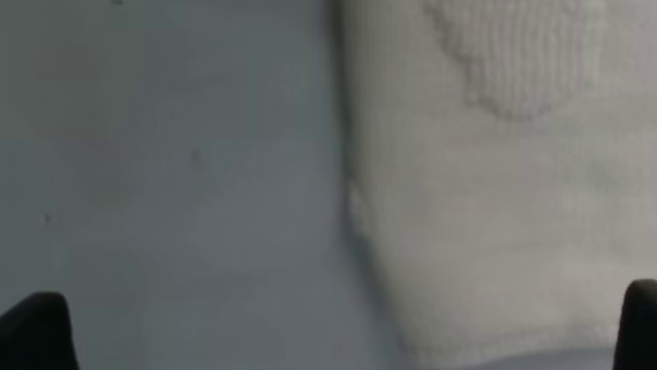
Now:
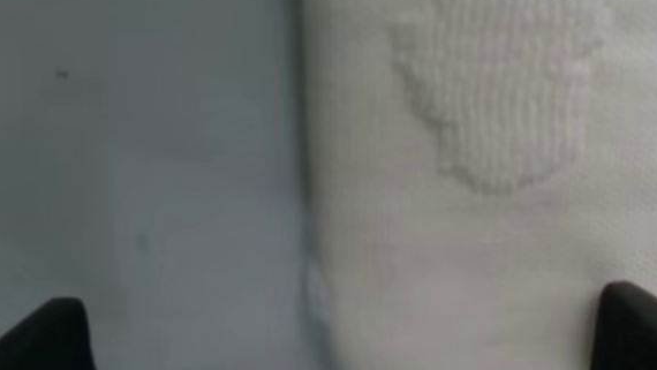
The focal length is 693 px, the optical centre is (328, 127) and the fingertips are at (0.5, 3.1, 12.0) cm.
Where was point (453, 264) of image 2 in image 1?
[478, 183]
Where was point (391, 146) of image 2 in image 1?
[423, 81]
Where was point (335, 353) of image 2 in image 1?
[374, 262]
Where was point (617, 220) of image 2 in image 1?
[627, 140]
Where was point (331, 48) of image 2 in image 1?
out of view
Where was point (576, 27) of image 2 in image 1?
out of view
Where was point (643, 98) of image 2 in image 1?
[652, 29]
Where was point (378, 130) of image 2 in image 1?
[412, 67]
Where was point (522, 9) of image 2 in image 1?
out of view
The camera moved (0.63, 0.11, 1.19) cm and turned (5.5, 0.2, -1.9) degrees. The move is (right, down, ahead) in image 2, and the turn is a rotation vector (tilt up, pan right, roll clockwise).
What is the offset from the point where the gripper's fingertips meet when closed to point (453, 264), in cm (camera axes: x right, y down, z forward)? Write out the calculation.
In image 1: (478, 183)
Lens distortion: small
Without the rotation = (478, 183) rotated by (-5.5, -0.2, 1.9) degrees = (474, 256)
Disparity in x = 474 - 453 = 21 px
Pixels from centre = 474 - 328 = 146 px
Depth = (focal length × move right - pixels from centre × move ahead) / disparity = (693 × 0.63 - 146 × 1.19) / 21 = (436.59 - 173.74) / 21 = 262.85 / 21 = 12.5 cm
Right of the camera = (x - centre x) × depth / focal length = (453 - 328) × 12.5 / 693 = 2.3 cm
Down from the camera = (y - centre y) × depth / focal length = (264 - 127) × 12.5 / 693 = 2.5 cm
From the fingertips = (right, down, depth) - fingertips = (2.3, 2.5, 12.5) - (0.5, 3.1, 12.0) = (1.8, -0.6, 0.5) cm
Is that point where the fingertips would close? maybe
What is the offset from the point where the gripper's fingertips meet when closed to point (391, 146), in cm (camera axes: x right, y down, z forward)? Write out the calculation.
In image 1: (423, 81)
Lens distortion: small
Without the rotation = (423, 81) rotated by (-5.5, -0.2, 1.9) degrees = (421, 151)
Disparity in x = 421 - 391 = 30 px
Pixels from centre = 421 - 328 = 93 px
Depth = (focal length × move right - pixels from centre × move ahead) / disparity = (693 × 0.63 - 93 × 1.19) / 30 = (436.59 - 110.67) / 30 = 325.92 / 30 = 10.9 cm
Right of the camera = (x - centre x) × depth / focal length = (391 - 328) × 10.9 / 693 = 1.0 cm
Down from the camera = (y - centre y) × depth / focal length = (146 - 127) × 10.9 / 693 = 0.3 cm
From the fingertips = (right, down, depth) - fingertips = (1.0, 0.3, 10.9) - (0.5, 3.1, 12.0) = (0.5, -2.8, -1.1) cm
Is that point where the fingertips would close? no
